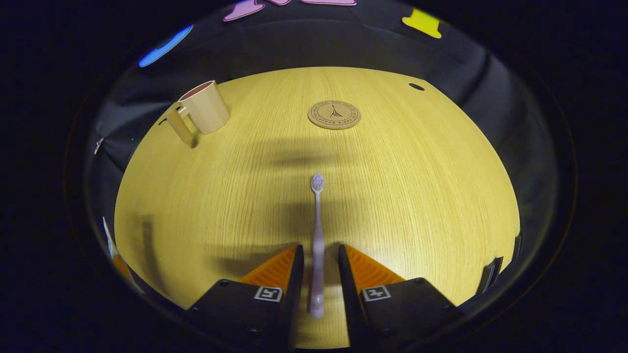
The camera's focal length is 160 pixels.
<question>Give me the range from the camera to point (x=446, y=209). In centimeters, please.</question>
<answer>~14.7 cm</answer>
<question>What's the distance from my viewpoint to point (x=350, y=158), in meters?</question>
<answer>~0.189 m</answer>
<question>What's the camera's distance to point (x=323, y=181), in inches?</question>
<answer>~6.8 in</answer>
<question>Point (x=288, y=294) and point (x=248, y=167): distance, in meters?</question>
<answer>~0.168 m</answer>
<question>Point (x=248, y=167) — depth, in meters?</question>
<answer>~0.189 m</answer>
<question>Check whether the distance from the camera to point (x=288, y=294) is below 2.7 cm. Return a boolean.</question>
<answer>False</answer>
